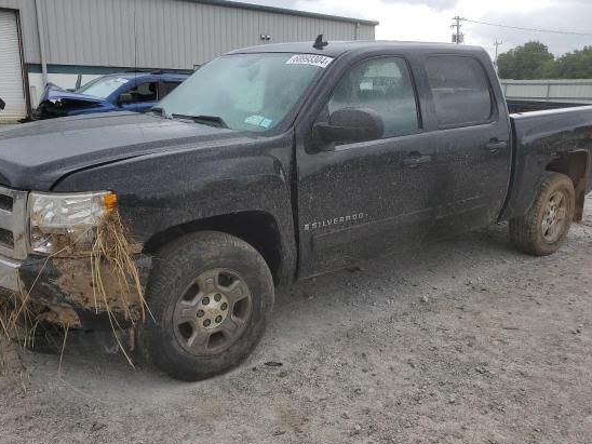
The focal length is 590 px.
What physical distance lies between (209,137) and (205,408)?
57.3 inches

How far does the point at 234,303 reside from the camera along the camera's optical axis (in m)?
3.30

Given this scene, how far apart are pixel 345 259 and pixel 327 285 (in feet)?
3.13

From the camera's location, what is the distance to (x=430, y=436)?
2812 mm

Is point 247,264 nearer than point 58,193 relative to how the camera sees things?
No

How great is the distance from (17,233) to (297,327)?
1.95 m

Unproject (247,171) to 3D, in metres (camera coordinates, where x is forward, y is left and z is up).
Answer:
(3.21, 0.26, 0.28)

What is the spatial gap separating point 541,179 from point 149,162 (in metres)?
3.86

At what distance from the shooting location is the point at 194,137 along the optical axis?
324 cm

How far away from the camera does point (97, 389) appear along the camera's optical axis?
10.4 feet

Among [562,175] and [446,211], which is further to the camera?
[562,175]

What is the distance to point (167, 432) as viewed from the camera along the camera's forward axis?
2.81 metres

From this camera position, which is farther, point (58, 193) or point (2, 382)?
point (2, 382)

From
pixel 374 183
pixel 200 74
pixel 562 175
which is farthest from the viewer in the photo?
pixel 562 175

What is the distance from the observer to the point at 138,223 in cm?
282

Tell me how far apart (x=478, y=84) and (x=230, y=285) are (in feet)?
8.96

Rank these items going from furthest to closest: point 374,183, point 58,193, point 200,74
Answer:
point 200,74 > point 374,183 > point 58,193

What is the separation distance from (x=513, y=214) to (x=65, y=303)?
12.6ft

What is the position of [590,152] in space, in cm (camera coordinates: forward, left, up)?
(572, -282, 66)

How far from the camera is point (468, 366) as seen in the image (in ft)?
11.5

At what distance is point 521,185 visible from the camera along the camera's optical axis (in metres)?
5.01

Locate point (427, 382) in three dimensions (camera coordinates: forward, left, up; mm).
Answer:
(3307, -733, -900)

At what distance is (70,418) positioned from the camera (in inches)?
114
